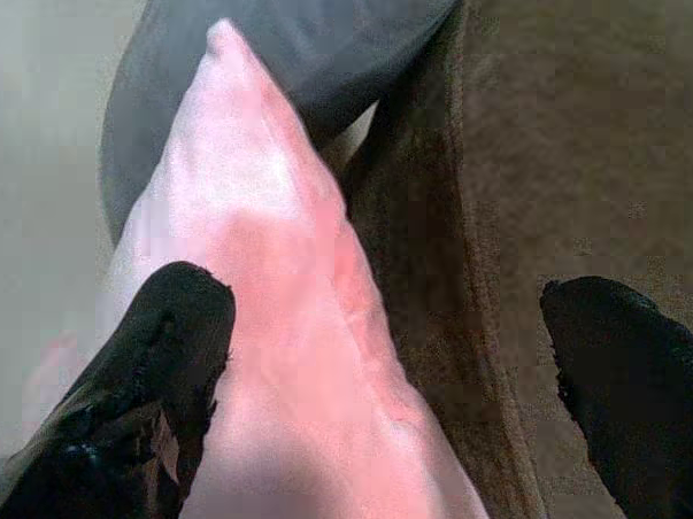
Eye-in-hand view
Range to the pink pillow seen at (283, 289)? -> about 16.8 centimeters
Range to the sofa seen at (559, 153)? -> about 17.5 centimeters
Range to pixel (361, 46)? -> about 21.7 centimeters
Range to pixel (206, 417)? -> about 8.8 centimeters
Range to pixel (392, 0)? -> about 19.8 centimeters
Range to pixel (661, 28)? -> about 19.8 centimeters
